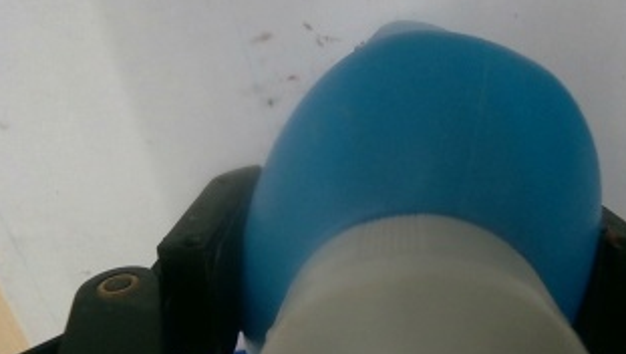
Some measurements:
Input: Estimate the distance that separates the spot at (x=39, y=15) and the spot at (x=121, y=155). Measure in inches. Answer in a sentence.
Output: The Euclidean distance from the spot at (x=39, y=15) to the spot at (x=121, y=155) measures 3.2 inches.
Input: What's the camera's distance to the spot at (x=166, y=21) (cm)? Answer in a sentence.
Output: Relative to the camera, the spot at (x=166, y=21) sits at a depth of 22.2 centimeters.
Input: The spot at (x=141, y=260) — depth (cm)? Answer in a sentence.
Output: From where the picture was taken, the spot at (x=141, y=260) is about 27.0 centimeters away.
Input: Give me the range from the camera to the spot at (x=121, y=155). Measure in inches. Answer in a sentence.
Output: Seen from the camera, the spot at (x=121, y=155) lies at a depth of 9.8 inches.
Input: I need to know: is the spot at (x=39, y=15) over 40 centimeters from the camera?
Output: No.
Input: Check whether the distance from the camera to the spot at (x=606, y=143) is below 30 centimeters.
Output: Yes.
